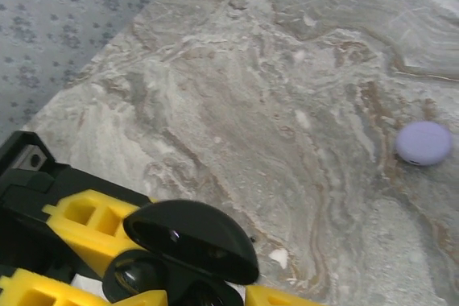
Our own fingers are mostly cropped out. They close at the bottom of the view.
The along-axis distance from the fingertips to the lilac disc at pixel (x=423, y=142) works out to 238 mm.
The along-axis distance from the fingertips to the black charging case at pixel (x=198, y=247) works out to 13 mm.
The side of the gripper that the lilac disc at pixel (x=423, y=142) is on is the right.
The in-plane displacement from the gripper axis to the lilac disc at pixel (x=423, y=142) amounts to 228 mm right and 27 mm down.
